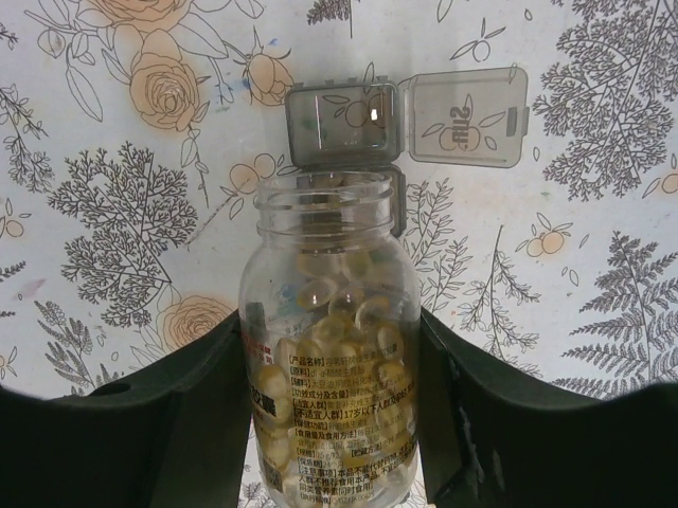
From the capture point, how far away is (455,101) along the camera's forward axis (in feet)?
0.416

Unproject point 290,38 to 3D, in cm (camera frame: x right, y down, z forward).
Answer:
(-1.8, -8.0, 14.9)

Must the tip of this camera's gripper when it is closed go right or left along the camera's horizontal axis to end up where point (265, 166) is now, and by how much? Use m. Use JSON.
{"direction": "left", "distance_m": 0.028}

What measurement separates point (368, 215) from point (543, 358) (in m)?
0.151

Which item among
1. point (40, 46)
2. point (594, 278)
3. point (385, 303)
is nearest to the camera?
point (385, 303)

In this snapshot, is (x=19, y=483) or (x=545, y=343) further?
(x=545, y=343)

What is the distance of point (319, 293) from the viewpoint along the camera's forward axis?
10.1cm

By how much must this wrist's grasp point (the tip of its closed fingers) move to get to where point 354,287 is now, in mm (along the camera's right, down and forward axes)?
(5, -12, -47)

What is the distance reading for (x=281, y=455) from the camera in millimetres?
109

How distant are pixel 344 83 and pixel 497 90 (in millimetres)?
57

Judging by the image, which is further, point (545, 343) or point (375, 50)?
point (545, 343)

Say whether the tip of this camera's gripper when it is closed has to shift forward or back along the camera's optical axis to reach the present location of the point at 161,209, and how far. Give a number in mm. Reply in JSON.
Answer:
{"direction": "forward", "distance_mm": 24}

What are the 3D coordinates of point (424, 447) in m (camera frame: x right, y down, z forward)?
(0.024, 0.053, 0.117)

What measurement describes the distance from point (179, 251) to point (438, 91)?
4.83 inches

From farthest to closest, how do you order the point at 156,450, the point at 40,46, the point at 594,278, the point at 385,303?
the point at 594,278
the point at 40,46
the point at 385,303
the point at 156,450

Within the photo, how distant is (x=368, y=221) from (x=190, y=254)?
4.17 inches

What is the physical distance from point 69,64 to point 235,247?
91 mm

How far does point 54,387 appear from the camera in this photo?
208mm

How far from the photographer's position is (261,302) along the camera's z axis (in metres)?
0.106

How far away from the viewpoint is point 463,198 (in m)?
0.173

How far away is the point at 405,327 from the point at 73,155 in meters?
0.147

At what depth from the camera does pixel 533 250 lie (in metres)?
0.183

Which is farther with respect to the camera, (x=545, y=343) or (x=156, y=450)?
(x=545, y=343)

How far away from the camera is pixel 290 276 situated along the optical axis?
10.3 cm

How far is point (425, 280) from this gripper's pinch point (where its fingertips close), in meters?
0.056

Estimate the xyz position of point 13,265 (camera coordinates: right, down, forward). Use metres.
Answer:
(-0.144, 0.003, 0.182)

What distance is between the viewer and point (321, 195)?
0.327 ft
